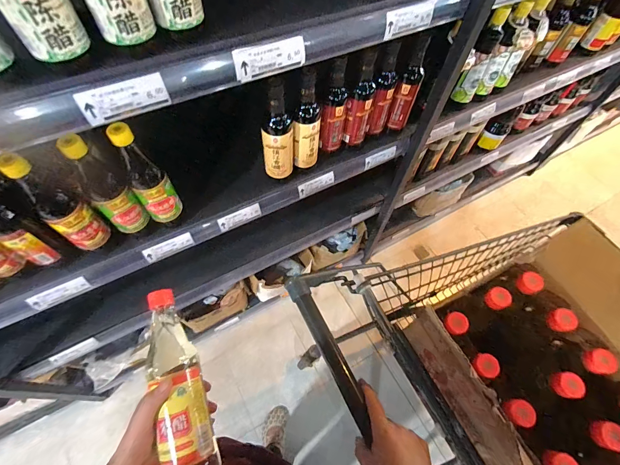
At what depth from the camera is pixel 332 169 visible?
0.775m

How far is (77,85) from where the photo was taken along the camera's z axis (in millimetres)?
365

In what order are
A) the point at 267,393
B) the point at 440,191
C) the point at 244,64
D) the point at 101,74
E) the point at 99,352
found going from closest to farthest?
the point at 101,74
the point at 244,64
the point at 99,352
the point at 267,393
the point at 440,191

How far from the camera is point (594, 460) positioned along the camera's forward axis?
0.441 metres

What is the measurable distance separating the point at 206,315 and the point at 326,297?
52.9cm

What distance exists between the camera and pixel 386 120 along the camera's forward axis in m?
0.786

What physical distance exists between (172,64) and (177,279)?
676mm

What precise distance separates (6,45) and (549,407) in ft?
2.870

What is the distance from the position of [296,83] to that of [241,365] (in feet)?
3.684

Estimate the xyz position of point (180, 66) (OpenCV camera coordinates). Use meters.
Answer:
(-0.166, -0.213, 0.398)

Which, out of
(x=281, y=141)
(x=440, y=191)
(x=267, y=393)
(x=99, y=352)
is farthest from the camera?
(x=440, y=191)

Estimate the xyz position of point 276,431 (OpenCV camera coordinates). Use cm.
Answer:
(-12.2, 71.8, 111.9)

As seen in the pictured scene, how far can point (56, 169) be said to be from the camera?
46.9cm

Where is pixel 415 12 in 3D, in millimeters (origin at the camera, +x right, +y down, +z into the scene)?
(175, -365, 516)

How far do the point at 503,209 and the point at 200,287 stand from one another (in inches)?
63.99

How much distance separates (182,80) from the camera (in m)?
0.406

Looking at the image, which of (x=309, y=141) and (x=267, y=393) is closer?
(x=309, y=141)

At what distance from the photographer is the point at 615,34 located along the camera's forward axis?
107.7 cm

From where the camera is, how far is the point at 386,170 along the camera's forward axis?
1.028m

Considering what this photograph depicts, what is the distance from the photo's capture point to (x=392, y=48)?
634 mm

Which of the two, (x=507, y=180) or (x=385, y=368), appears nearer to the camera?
(x=385, y=368)

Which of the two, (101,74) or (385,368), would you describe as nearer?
(101,74)

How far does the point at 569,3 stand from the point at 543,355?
0.975 m
